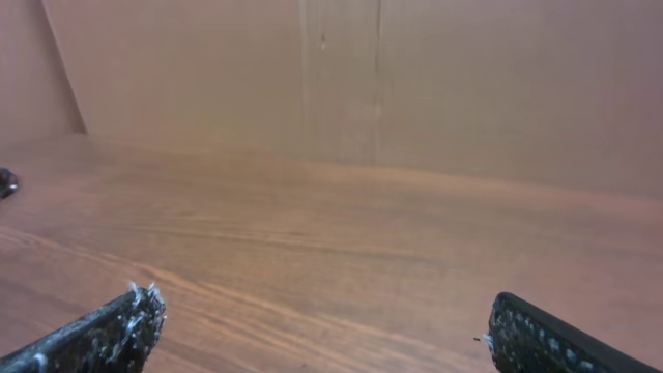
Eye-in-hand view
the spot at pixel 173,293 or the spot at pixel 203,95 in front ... the spot at pixel 173,293
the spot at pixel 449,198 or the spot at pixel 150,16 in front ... the spot at pixel 449,198
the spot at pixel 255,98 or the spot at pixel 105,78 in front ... the spot at pixel 255,98
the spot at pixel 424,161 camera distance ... 24.3 inches
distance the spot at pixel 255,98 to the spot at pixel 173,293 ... 17.5 inches
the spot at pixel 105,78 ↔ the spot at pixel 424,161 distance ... 30.9 inches
